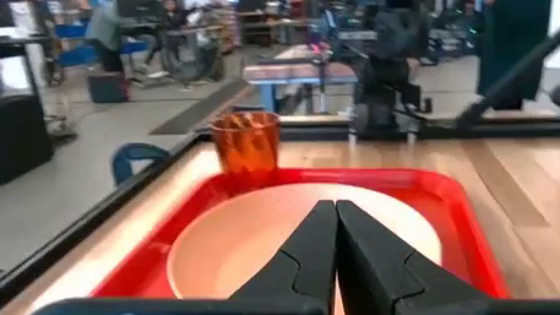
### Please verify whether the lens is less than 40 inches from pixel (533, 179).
yes

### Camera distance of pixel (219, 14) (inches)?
Estimated at 197.7 inches.

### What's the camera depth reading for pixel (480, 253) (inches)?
About 14.4 inches.

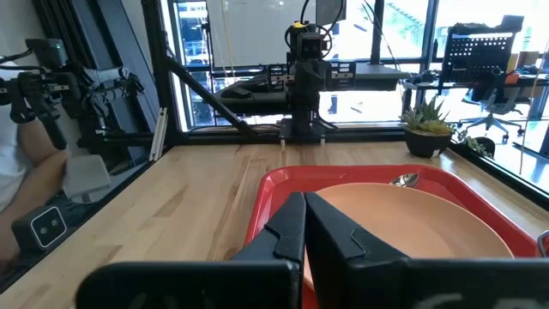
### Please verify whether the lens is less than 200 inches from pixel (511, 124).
yes

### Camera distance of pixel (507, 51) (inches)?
Estimated at 82.0 inches.

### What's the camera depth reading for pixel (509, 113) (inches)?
About 123.6 inches.

